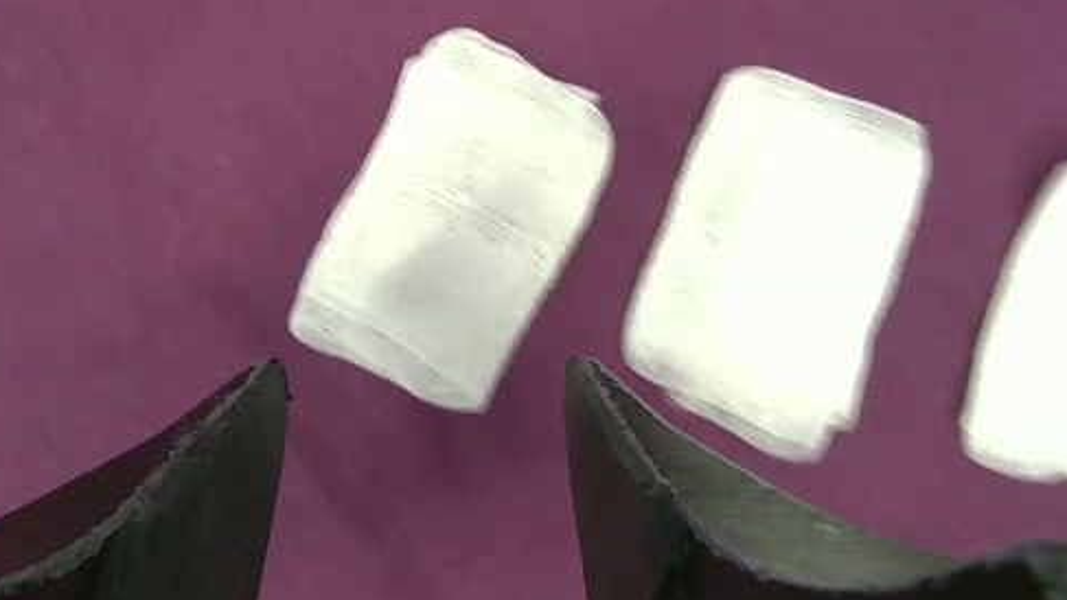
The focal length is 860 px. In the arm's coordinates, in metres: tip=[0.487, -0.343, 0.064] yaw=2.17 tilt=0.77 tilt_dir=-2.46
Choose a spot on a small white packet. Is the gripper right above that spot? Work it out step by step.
Small white packet: at (770, 277)
Where the gripper would land: (447, 329)
Gap right in the image ≈ 0.069 m
Gap up in the image ≈ 0.013 m
Image right, in the arm's axes = (cos(yaw), sin(yaw)) = (cos(2.17), sin(2.17)) = (-0.564, 0.826)
Image up, in the arm's axes = (-sin(yaw), cos(yaw)) = (-0.826, -0.564)
Move = gap right · image right + gap up · image up = 0.069 · (-0.564, 0.826) + 0.013 · (-0.826, -0.564) = (-0.050, 0.050) m
Target = tip + move = (0.487, -0.343) + (-0.050, 0.050) = (0.437, -0.293) m
Distance to move = √((-0.050)² + 0.050²) = 0.071 m
Lined up (within 0.02 m)? 0.071 ≥ 0.02, so no
